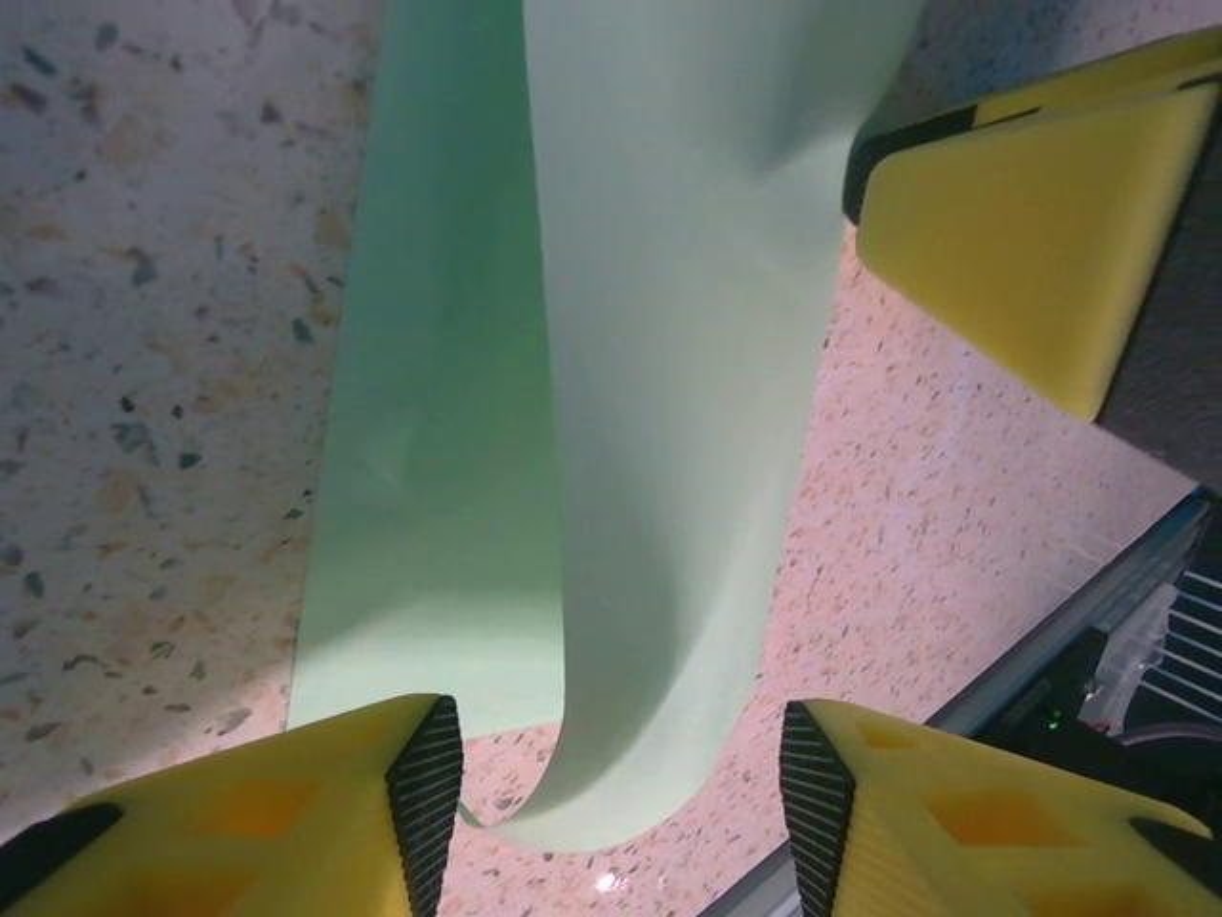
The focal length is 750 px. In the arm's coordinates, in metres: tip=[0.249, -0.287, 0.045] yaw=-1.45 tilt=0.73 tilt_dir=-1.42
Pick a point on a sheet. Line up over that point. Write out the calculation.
Sheet: pixel (631, 383)
Going straight down, the gripper lands at: (471, 600)
Offset right in the image ≈ 0.033 m
Offset up in the image ≈ 0.029 m
Image right, in the arm's axes = (cos(yaw), sin(yaw)) = (cos(-1.45), sin(-1.45)) = (0.121, -0.993)
Image up, in the arm's axes = (-sin(yaw), cos(yaw)) = (0.993, 0.121)
Move = offset right × image right + offset up × image up = 0.033 × (0.121, -0.993) + 0.029 × (0.993, 0.121) = (0.033, -0.029) m
New position = tip + move = (0.249, -0.287) + (0.033, -0.029) = (0.282, -0.316) m
Length of the move = √(0.033² + (-0.029)²) = 0.044 m
Lined up before moving (within 0.02 m)? 0.044 ≥ 0.02, so no
